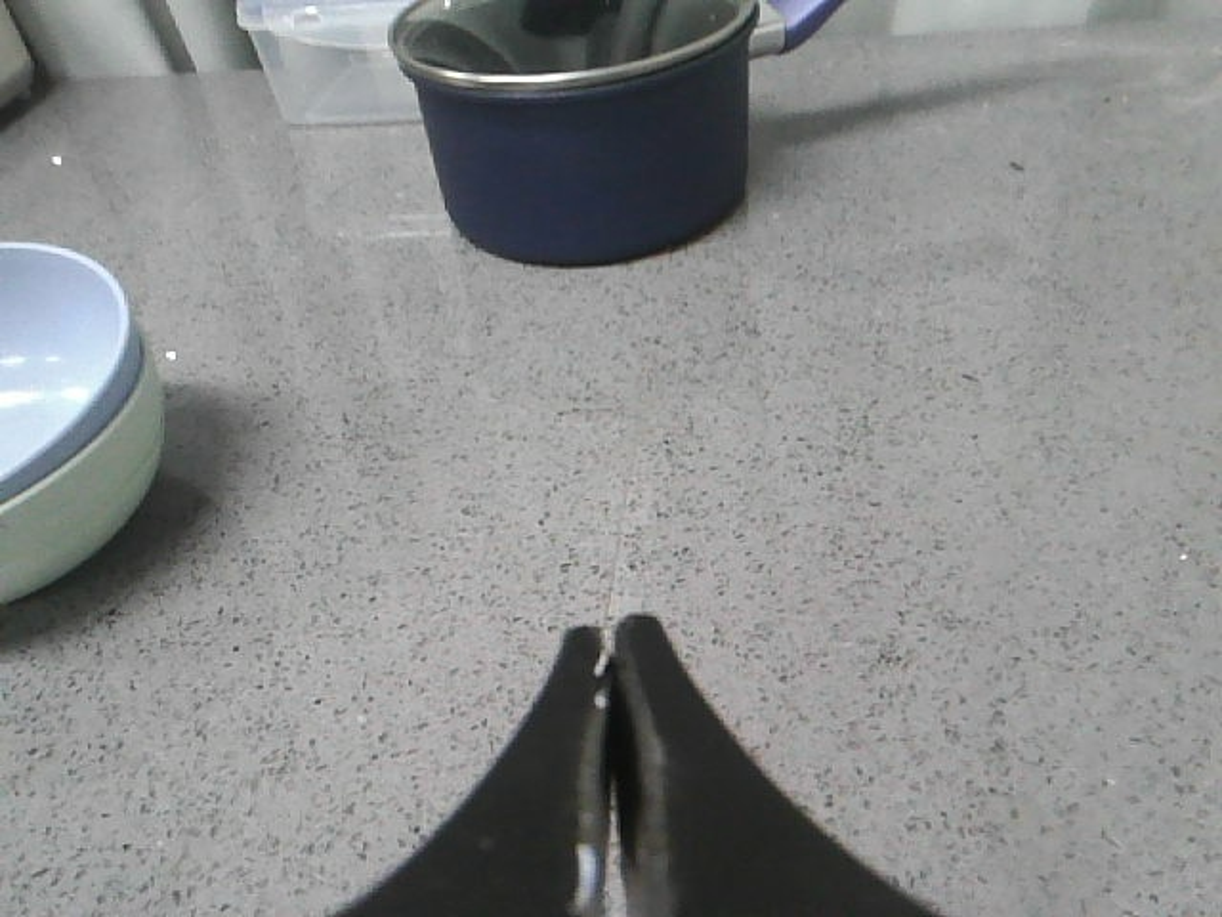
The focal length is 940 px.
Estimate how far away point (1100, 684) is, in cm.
25.7
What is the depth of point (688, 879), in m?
0.064
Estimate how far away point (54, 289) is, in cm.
35.1
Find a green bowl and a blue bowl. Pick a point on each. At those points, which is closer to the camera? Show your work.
Green bowl: at (77, 488), depth ≈ 28.9 cm
Blue bowl: at (56, 362), depth ≈ 36.4 cm
Comparison: 28.9 < 36.4
Answer: green bowl
